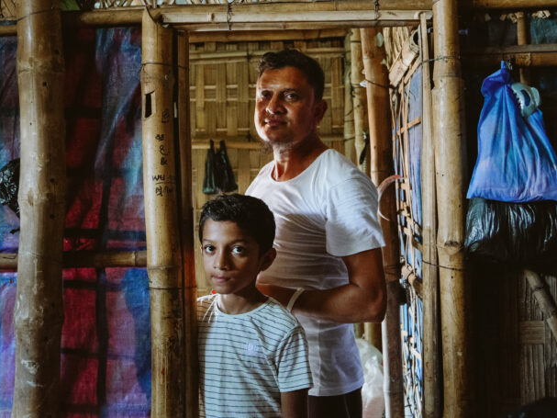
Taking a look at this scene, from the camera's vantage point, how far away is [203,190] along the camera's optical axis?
6980mm

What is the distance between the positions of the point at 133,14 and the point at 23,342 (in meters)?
1.51

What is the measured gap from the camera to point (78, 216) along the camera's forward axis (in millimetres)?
2083

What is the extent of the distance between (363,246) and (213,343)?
0.70m

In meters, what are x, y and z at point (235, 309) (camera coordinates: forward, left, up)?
(1.67, 0.16, -0.38)

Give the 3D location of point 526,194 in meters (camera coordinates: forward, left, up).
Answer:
(1.90, -1.10, 0.07)

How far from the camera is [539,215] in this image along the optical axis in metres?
1.93

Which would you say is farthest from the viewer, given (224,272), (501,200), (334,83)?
(334,83)

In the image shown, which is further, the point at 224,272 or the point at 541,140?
the point at 541,140

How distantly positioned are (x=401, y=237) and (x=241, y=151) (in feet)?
11.8

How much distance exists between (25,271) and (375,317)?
4.90ft

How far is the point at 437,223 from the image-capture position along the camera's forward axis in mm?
2126

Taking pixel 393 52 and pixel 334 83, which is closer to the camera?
pixel 393 52

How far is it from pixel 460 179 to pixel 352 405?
1.14 m

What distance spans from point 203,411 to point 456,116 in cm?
179

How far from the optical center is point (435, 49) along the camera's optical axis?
2.03m

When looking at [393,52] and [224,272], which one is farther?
[393,52]

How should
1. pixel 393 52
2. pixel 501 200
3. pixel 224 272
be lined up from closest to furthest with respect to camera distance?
pixel 224 272
pixel 501 200
pixel 393 52

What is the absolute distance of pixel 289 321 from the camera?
1.59m

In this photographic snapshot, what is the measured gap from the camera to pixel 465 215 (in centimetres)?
204

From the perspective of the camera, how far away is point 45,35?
6.30ft

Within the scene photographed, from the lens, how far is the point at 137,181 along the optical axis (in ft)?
6.78

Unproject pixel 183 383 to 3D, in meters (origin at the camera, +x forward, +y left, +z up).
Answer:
(1.89, 0.41, -0.75)
